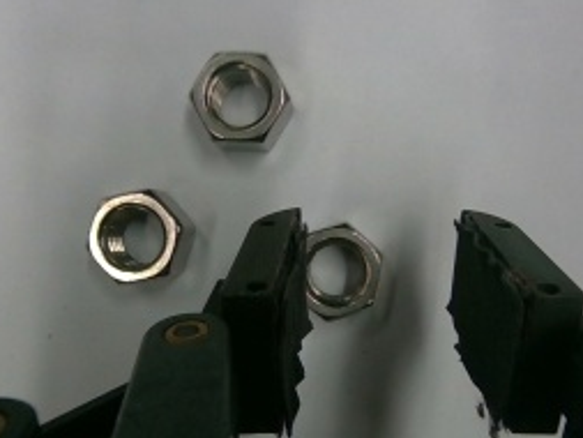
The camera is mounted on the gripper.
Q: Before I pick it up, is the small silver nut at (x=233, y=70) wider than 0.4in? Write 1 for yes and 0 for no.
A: 1
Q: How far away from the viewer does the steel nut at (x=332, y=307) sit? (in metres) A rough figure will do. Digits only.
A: 0.12
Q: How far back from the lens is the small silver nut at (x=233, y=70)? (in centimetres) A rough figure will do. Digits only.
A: 12
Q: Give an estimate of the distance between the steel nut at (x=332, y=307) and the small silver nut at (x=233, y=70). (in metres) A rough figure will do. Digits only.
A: 0.06
